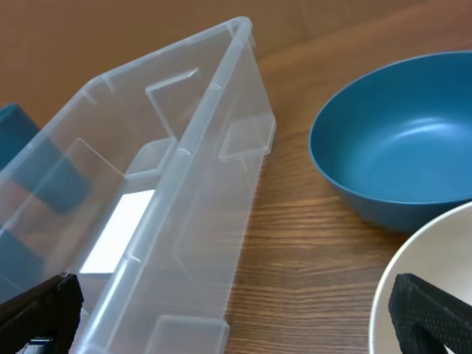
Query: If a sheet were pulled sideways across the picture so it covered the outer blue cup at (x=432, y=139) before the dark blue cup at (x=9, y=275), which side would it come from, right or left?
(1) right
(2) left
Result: 1
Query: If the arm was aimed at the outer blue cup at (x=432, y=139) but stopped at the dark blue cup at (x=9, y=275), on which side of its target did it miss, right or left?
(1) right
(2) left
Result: 2
